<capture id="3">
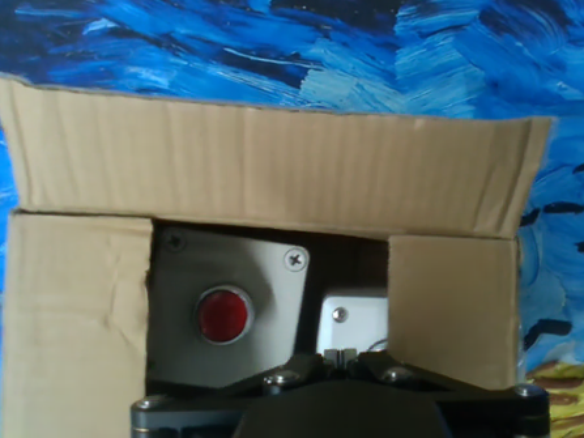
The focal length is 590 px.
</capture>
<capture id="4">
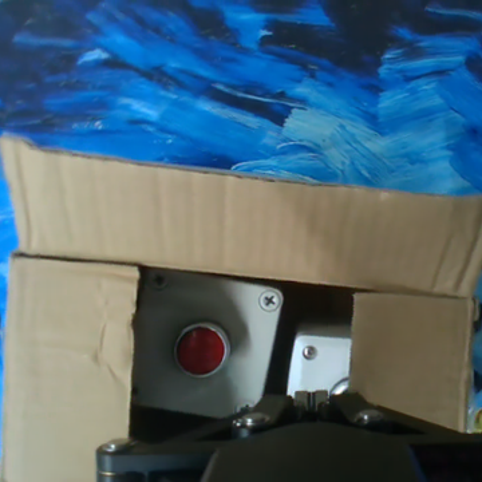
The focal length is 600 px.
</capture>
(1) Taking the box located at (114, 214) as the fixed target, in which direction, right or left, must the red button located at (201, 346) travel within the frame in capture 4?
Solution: left
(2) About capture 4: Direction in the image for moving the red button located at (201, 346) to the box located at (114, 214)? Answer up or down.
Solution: up
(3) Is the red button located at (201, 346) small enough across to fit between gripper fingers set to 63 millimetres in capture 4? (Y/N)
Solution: Y
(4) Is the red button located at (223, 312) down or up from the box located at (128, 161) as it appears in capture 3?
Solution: down
